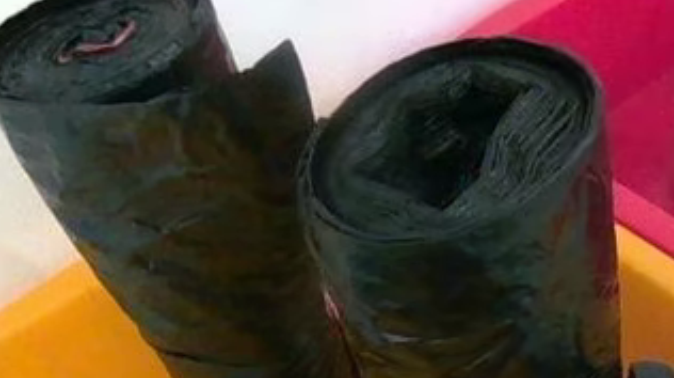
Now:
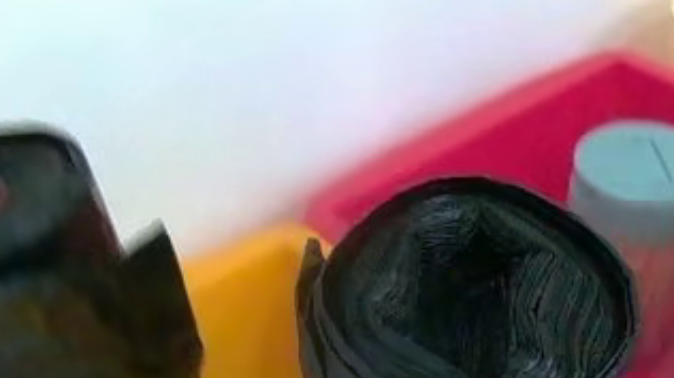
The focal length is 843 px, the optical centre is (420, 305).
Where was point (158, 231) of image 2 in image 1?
[283, 41]
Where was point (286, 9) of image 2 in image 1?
out of view
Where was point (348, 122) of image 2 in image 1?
out of view
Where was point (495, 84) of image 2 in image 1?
out of view
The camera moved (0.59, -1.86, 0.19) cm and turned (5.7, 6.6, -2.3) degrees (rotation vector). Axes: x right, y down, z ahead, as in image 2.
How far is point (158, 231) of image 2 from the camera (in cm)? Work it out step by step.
Same point in image 1: (283, 41)
Lens distortion: small
With the camera's turn undone = (283, 41) rotated by (-5.7, -6.6, 2.3) degrees = (195, 118)
Parallax in y = 118 - 231 = -113 px
Pixels from centre = 118 - 305 = -187 px
Depth = (focal length * move down - pixels from centre * move ahead) / parallax = (843 * (-1.86) - (-187) * 0.19) / (-113) = (-1567.98 - (-35.53)) / (-113) = -1532.45 / (-113) = 13.6 cm
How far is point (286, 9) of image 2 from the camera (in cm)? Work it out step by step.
Same point in image 1: out of view, so can't triangulate
Estimated depth: about 27.0 cm
